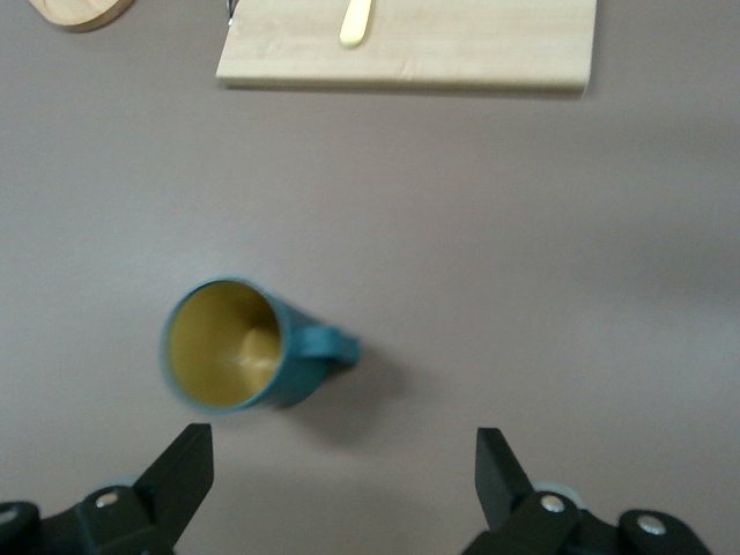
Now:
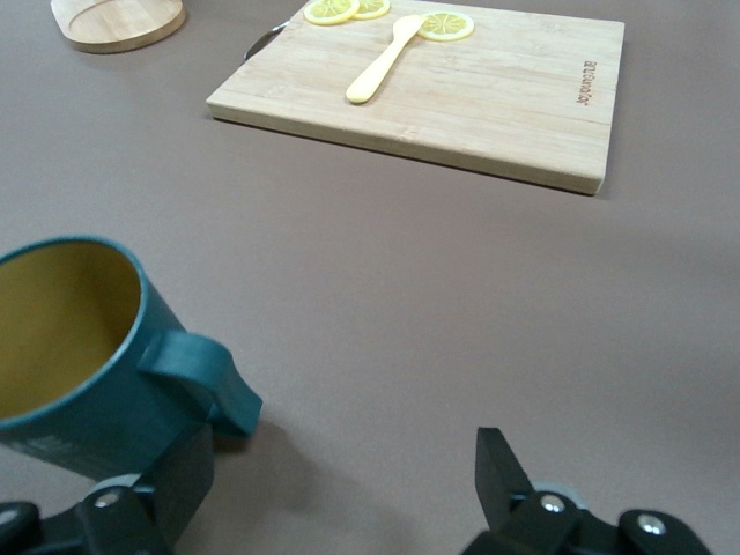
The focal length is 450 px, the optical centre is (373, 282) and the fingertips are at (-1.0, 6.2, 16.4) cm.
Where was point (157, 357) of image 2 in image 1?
[303, 346]
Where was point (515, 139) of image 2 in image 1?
[505, 55]
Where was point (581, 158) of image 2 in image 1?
[567, 65]
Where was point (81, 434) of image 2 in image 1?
[276, 396]
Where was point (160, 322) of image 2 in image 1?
[295, 324]
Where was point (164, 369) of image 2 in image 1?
[311, 352]
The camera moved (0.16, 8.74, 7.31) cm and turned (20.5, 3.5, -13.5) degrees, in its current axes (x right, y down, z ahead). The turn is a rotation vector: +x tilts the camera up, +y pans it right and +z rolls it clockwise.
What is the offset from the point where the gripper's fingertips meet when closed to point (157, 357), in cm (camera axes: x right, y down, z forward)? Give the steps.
Match in image 1: (303, 346)
Lens distortion: small
Corrected for the turn = (303, 346) rotated by (-20.5, -3.5, 13.5) degrees = (229, 502)
Disparity in y = 502 - 357 = 145 px
Pixels from centre = 502 - 282 = 220 px
Depth = (focal length * move down - pixels from centre * move ahead) / disparity = (450 * 8.74 - 220 * 7.31) / 145 = (3933 - 1608.2) / 145 = 2324.8 / 145 = 16.0 cm
Right of the camera = (x - centre x) * depth / focal length = (157 - 373) * 16.0 / 450 = -7.7 cm
Down from the camera = (y - centre y) * depth / focal length = (357 - 282) * 16.0 / 450 = 2.7 cm
Offset = (right, down, depth) - fingertips = (-7.7, 2.7, 16.0) - (-1.0, 6.2, 16.4) = (-6.7, -3.5, -0.4) cm
Between the fingers? no
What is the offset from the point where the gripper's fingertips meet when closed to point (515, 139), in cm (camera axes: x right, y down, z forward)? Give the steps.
Match in image 1: (505, 55)
Lens distortion: small
Corrected for the turn = (505, 55) rotated by (-20.5, -3.5, 13.5) degrees = (491, 262)
Disparity in y = 262 - 139 = 123 px
Pixels from centre = 262 - 282 = -20 px
Depth = (focal length * move down - pixels from centre * move ahead) / disparity = (450 * 8.74 - (-20) * 7.31) / 123 = (3933 - (-146.2)) / 123 = 4079.2 / 123 = 33.2 cm
Right of the camera = (x - centre x) * depth / focal length = (515 - 373) * 33.2 / 450 = 10.5 cm
Down from the camera = (y - centre y) * depth / focal length = (139 - 282) * 33.2 / 450 = -10.6 cm
Offset = (right, down, depth) - fingertips = (10.5, -10.6, 33.2) - (-1.0, 6.2, 16.4) = (11.5, -16.8, 16.8) cm
Between the fingers? no
